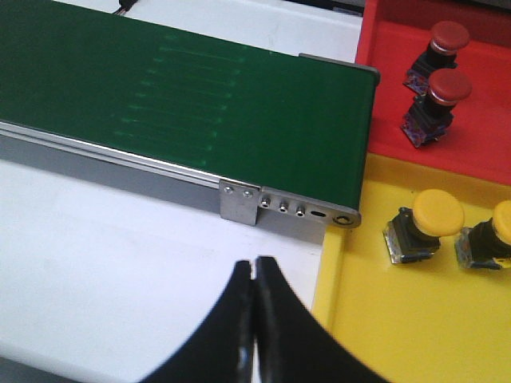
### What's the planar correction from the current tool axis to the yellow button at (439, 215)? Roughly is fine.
The gripper should go 13 cm right and 5 cm down.

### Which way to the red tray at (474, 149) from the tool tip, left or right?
It's right for the red tray at (474, 149).

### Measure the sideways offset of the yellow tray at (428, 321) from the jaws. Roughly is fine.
I'd say 14 cm right.

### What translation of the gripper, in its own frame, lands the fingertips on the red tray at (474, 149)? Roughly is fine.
The fingertips will meet the red tray at (474, 149) after a gripper-frame move of 23 cm right, 4 cm down and 30 cm forward.

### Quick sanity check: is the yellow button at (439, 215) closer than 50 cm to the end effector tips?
yes

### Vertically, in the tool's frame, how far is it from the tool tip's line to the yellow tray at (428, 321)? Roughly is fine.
15 cm down in the tool frame.

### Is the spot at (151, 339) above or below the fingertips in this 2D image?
The spot at (151, 339) appears below the fingertips in the 2D image.

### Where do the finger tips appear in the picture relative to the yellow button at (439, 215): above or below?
The finger tips appear below the yellow button at (439, 215) in the picture.

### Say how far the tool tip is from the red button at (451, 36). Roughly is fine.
38 cm away.

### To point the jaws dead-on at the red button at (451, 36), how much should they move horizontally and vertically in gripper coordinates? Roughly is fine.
In the gripper's own frame, pointing the fingers straight at the red button at (451, 36) calls for a shift of 19 cm right and 7 cm up.

